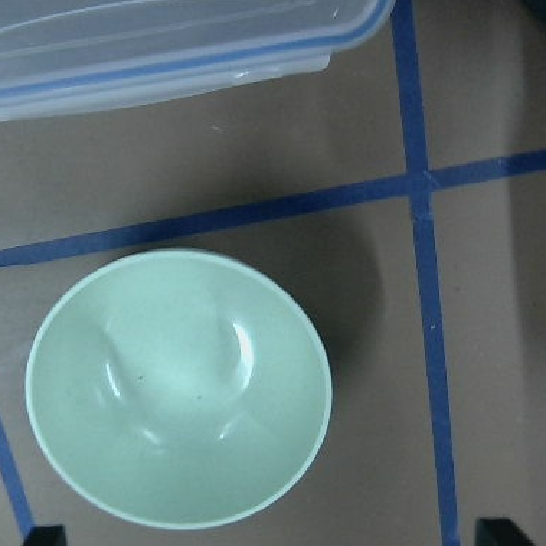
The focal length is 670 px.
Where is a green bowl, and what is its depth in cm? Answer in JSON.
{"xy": [177, 373], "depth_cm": 34.8}
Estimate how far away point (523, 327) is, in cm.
33.9
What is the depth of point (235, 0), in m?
0.293
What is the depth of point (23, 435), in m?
0.367
